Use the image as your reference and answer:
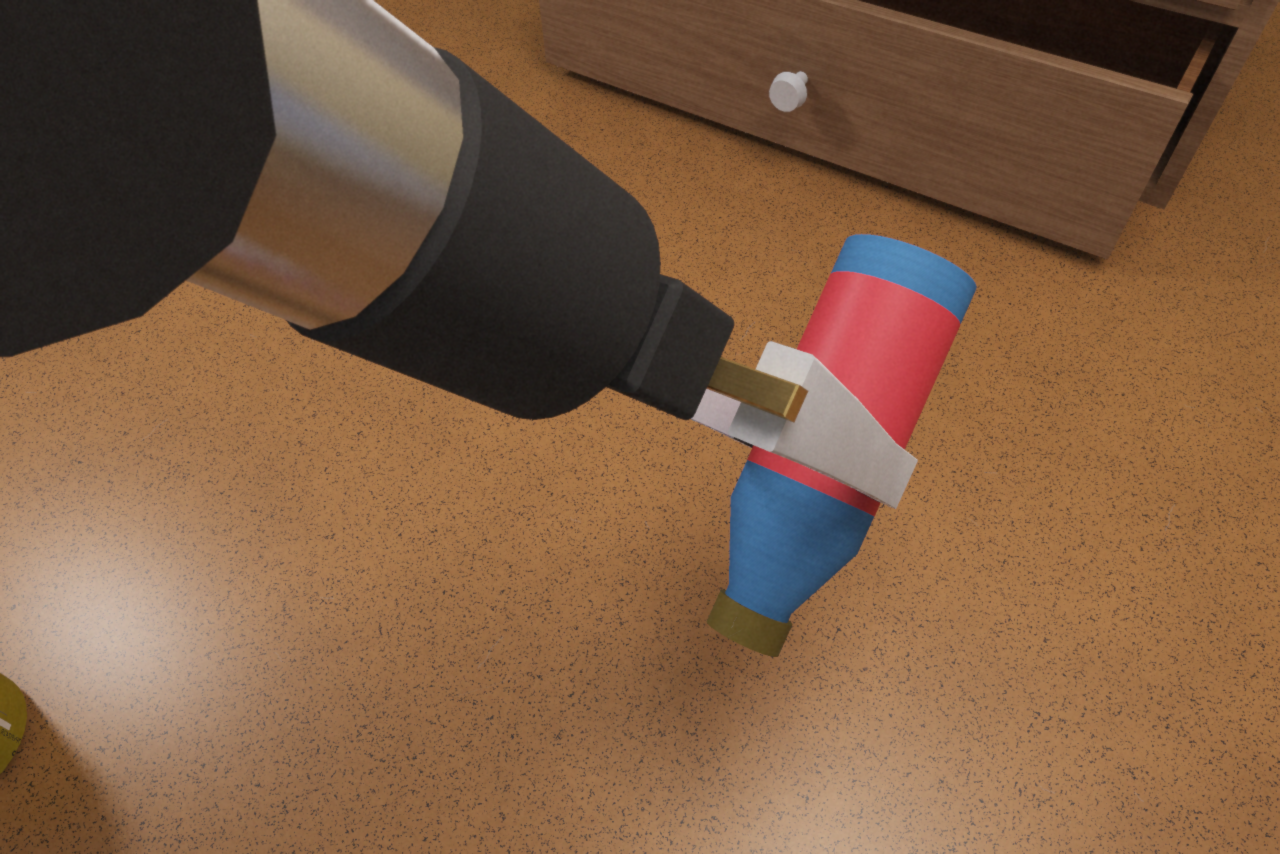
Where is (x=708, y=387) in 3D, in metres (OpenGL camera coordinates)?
(0.017, 0.010, -0.221)

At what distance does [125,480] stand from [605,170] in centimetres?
41.4

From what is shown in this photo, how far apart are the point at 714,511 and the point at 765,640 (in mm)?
197

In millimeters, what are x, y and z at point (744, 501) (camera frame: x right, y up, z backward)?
(38, -27, -327)

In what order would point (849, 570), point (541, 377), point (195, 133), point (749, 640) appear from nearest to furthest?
point (195, 133) < point (541, 377) < point (749, 640) < point (849, 570)

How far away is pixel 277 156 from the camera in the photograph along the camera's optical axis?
12.9 cm

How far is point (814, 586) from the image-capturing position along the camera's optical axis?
1.073 ft

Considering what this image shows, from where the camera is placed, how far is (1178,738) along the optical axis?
0.434 meters

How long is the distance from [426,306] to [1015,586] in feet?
1.387

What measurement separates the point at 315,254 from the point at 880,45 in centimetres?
56.4

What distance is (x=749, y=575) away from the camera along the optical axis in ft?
1.072

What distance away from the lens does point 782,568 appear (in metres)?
0.320

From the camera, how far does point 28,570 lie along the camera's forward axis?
0.507 meters

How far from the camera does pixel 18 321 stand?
0.377 ft

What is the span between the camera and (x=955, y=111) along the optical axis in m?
0.610

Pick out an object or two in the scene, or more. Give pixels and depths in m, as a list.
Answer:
- bottle [893, 370]: 0.314 m

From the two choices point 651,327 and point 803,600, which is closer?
point 651,327

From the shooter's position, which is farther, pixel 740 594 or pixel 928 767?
pixel 928 767
